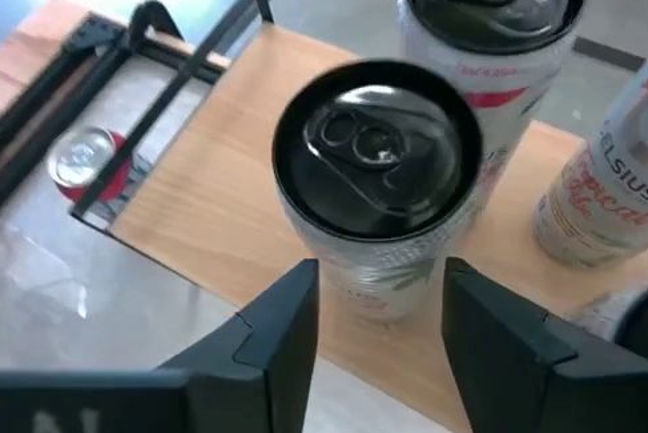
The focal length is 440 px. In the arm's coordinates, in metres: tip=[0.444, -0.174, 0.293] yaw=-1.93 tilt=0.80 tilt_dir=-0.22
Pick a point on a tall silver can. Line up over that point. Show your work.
Tall silver can: at (375, 171)
Where the gripper would land: (404, 354)
Gap right in the picture ≈ -0.001 m
Gap up in the picture ≈ 0.025 m
Picture right, in the arm's axes = (cos(yaw), sin(yaw)) = (cos(-1.93), sin(-1.93)) = (-0.352, -0.936)
Picture up, in the arm's axes = (-sin(yaw), cos(yaw)) = (0.936, -0.352)
Move = gap right * picture right + gap up * picture up = -0.001 * (-0.352, -0.936) + 0.025 * (0.936, -0.352) = (0.024, -0.008) m
New position = tip + move = (0.444, -0.174) + (0.024, -0.008) = (0.468, -0.182) m
Length of the move = sqrt(0.024^2 + (-0.008)^2) = 0.025 m
Lined up to begin with (within 0.02 m)? 0.025 >= 0.02, so no
